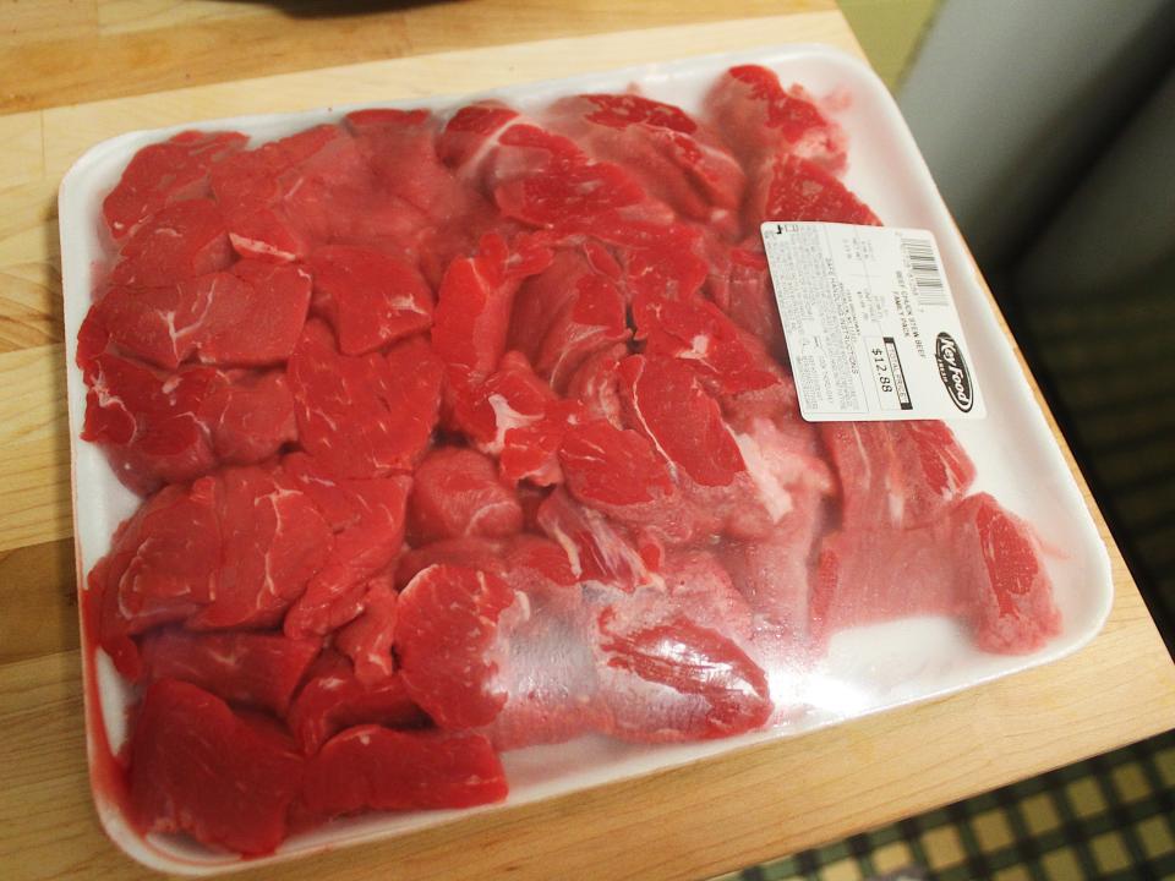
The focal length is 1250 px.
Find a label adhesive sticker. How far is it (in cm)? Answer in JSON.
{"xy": [869, 324], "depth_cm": 41.6}
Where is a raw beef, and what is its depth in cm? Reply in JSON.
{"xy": [487, 454], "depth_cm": 38.5}
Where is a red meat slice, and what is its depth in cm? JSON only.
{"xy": [941, 576], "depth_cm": 39.5}
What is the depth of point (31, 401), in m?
0.406
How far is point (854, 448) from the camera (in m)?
0.400
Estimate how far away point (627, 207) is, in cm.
42.5
